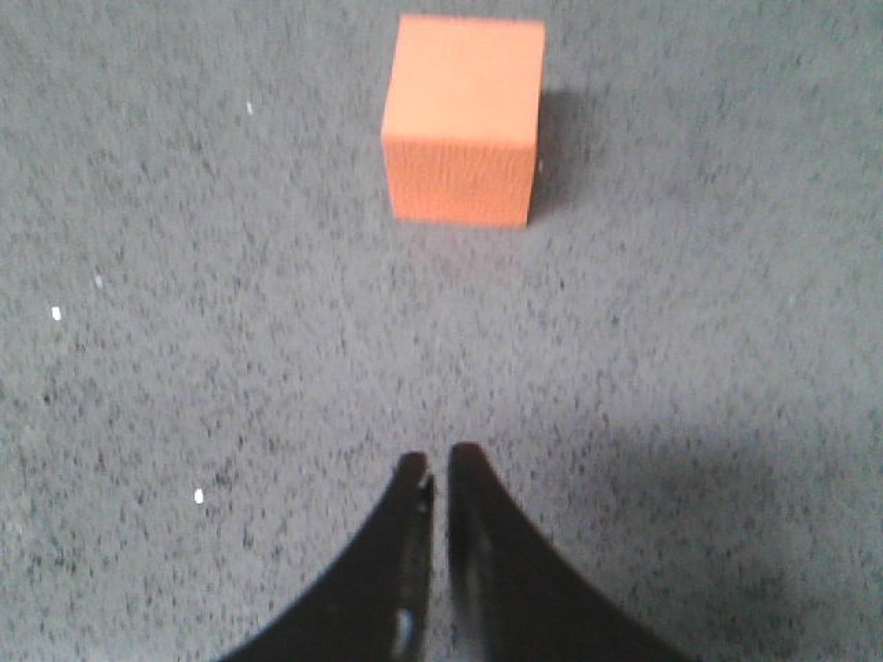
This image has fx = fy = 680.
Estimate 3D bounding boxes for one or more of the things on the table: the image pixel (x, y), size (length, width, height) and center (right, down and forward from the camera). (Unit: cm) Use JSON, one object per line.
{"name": "orange cube", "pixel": [460, 128], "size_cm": [6.3, 5.8, 5.9], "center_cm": [1.0, -8.6, 28.9]}

